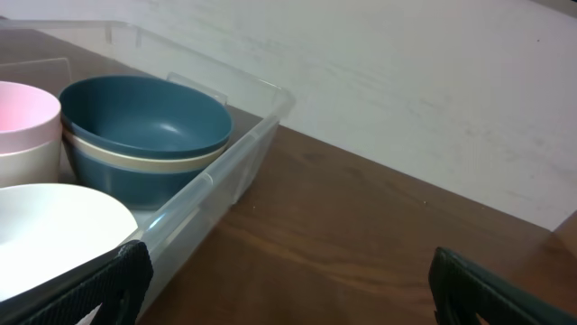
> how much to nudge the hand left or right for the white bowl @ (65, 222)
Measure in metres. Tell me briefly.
Something like 0.168 m left.
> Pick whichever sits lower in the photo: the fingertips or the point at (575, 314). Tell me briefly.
In the photo, the point at (575, 314) appears lower than the fingertips.
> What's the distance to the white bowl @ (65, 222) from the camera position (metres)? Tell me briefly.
Looks like 0.220 m.
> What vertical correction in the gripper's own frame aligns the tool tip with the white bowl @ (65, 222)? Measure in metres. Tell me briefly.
Go 0.062 m down.
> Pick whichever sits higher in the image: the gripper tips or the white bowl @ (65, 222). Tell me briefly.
In the image, the white bowl @ (65, 222) appears higher than the gripper tips.
